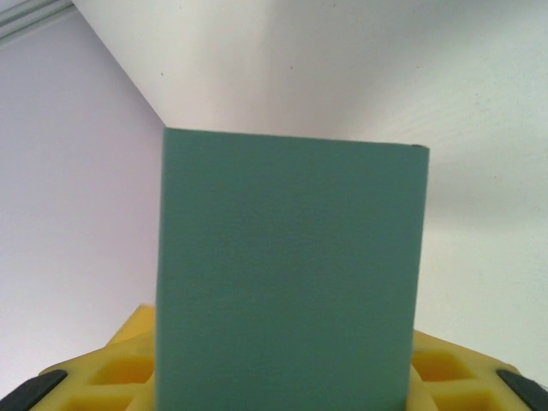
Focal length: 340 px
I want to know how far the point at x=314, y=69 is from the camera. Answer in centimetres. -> 21.6cm
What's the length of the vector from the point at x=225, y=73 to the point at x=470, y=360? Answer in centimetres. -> 31.5cm
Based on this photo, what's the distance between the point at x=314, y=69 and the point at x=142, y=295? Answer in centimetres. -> 69.3cm
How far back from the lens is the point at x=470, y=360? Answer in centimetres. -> 6.6cm
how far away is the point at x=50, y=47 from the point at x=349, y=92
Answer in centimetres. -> 74.7cm
